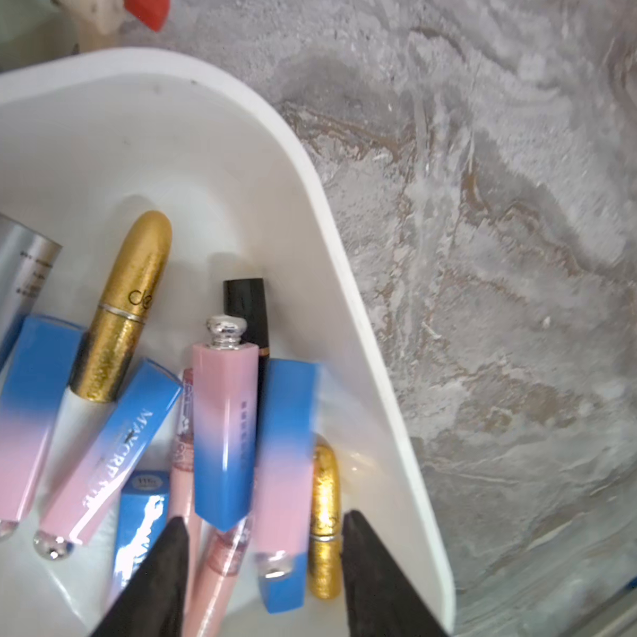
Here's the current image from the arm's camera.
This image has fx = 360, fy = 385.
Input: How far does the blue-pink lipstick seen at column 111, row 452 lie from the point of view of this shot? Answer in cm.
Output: 14
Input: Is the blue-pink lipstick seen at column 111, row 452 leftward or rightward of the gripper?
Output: left
